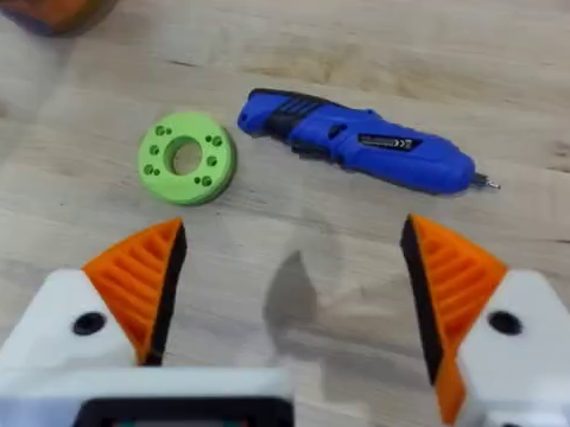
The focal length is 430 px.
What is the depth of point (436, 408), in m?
0.35
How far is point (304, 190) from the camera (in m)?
0.40
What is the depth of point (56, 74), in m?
0.46
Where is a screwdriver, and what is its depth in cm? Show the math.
Pixel: (358, 142)
Endpoints: (244, 105), (487, 179)
Span in pixels = √((487 - 244)² + (179 - 105)²) = 254 px
Physical span ≈ 21.9 cm
Distance from the camera = focal length · physical span / span in pixels = 430 · 21.9 / 254 = 37.1 cm
